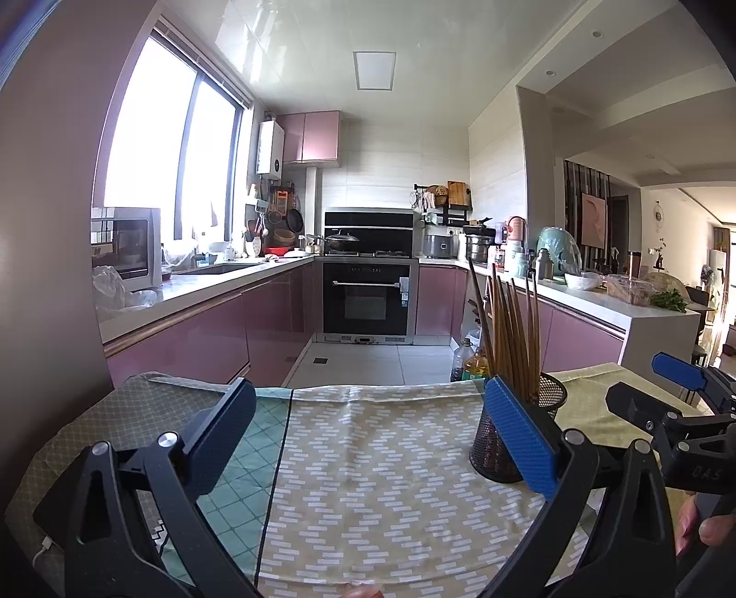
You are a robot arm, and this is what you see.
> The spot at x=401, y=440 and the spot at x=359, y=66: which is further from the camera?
the spot at x=359, y=66
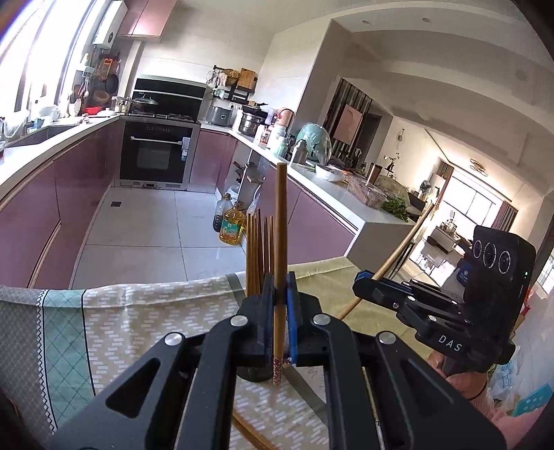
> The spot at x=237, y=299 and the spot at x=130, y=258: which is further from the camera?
the spot at x=130, y=258
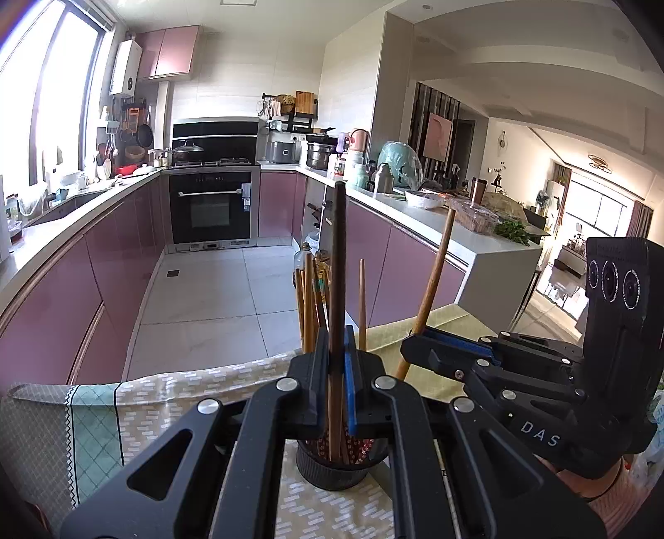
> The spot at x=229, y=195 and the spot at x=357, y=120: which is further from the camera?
the spot at x=229, y=195
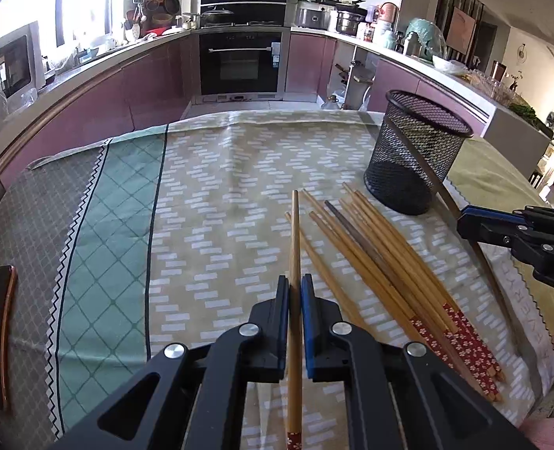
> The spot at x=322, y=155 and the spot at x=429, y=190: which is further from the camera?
the spot at x=322, y=155
